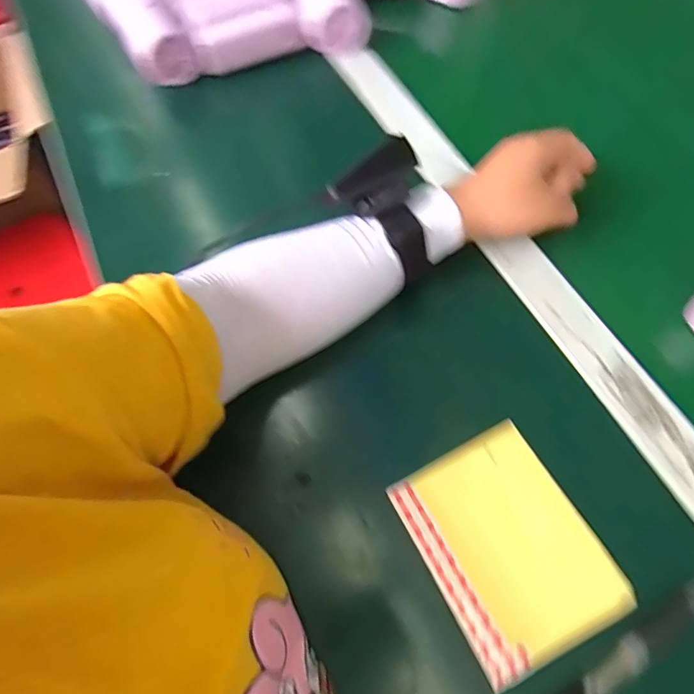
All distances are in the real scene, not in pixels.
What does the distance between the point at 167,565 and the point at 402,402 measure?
0.896 ft

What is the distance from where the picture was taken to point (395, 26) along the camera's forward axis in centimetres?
63.1

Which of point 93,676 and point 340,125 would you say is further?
point 340,125

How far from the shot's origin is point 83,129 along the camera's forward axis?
0.509m

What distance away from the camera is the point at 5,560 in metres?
0.165

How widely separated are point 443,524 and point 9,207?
89.7cm

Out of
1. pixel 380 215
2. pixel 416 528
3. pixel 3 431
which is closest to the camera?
pixel 3 431

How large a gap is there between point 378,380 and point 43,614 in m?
0.306

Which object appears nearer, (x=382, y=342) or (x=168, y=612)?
(x=168, y=612)

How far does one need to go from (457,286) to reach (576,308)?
0.299 ft

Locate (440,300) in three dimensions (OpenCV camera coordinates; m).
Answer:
(0.077, -0.038, 0.410)

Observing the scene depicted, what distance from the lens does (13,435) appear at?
17.9 centimetres

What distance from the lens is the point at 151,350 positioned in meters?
0.244

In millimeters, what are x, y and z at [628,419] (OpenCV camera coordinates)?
(198, 51, 351)

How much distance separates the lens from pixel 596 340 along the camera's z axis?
37.5cm

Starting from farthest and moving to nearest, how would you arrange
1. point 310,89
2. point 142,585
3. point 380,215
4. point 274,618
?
1. point 310,89
2. point 380,215
3. point 274,618
4. point 142,585

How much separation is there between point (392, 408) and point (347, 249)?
0.163 metres

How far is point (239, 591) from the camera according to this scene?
0.742 ft

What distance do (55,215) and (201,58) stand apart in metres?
0.554

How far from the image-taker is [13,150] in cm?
72.2

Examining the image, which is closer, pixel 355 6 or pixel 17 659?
pixel 17 659

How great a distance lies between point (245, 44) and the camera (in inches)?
20.42

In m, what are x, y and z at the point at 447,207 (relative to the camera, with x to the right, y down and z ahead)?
(0.072, -0.101, 0.361)
